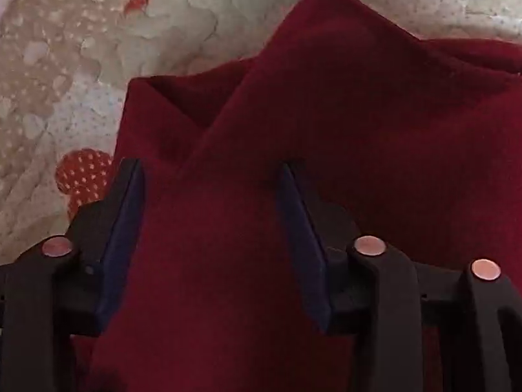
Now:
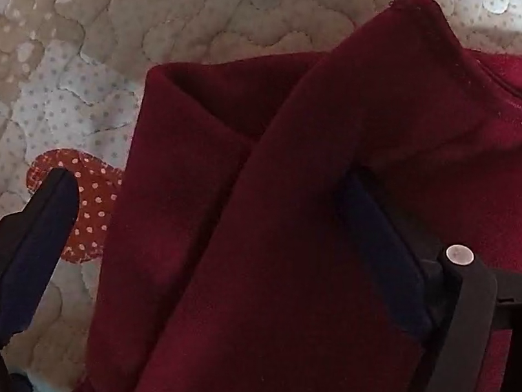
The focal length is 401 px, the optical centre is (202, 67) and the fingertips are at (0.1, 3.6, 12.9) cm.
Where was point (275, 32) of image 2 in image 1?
[235, 54]
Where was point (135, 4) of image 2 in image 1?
[136, 44]
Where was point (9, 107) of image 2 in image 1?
[45, 121]
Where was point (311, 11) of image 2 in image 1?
[262, 36]
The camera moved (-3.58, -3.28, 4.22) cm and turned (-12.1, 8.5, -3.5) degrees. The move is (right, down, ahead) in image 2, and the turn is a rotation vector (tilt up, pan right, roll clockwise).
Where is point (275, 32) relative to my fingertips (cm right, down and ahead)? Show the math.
Match in image 1: (235, 54)
Lens distortion: small
With the camera's turn undone = (235, 54) rotated by (12.1, -8.5, 3.5) degrees = (179, -32)
Disparity in x = 179 - 275 = -96 px
Pixels from centre = 179 - 202 = -23 px
Depth = (focal length × move right - pixels from centre × move ahead) / disparity = (401 × (-3.58) - (-23) × 4.22) / (-96) = (-1435.58 - (-97.06)) / (-96) = -1338.52 / (-96) = 13.9 cm
Right of the camera = (x - centre x) × depth / focal length = (275 - 202) × 13.9 / 401 = 2.5 cm
Down from the camera = (y - centre y) × depth / focal length = (32 - 67) × 13.9 / 401 = -1.2 cm
From the fingertips = (right, down, depth) - fingertips = (2.5, -1.2, 13.9) - (0.1, 3.6, 12.9) = (2.4, -4.8, 1.0) cm
Between the fingers? no
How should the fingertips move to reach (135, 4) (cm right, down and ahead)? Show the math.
Match in image 1: (136, 44)
Lens distortion: small
With the camera's turn undone = (136, 44) rotated by (12.1, -8.5, 3.5) degrees = (73, -52)
Disparity in x = 73 - 135 = -62 px
Pixels from centre = 73 - 202 = -129 px
Depth = (focal length × move right - pixels from centre × move ahead) / disparity = (401 × (-3.58) - (-129) × 4.22) / (-62) = (-1435.58 - (-544.38)) / (-62) = -891.2 / (-62) = 14.4 cm
Right of the camera = (x - centre x) × depth / focal length = (135 - 202) × 14.4 / 401 = -2.4 cm
Down from the camera = (y - centre y) × depth / focal length = (4 - 67) × 14.4 / 401 = -2.3 cm
From the fingertips = (right, down, depth) - fingertips = (-2.4, -2.3, 14.4) - (0.1, 3.6, 12.9) = (-2.5, -5.9, 1.5) cm
Between the fingers? no
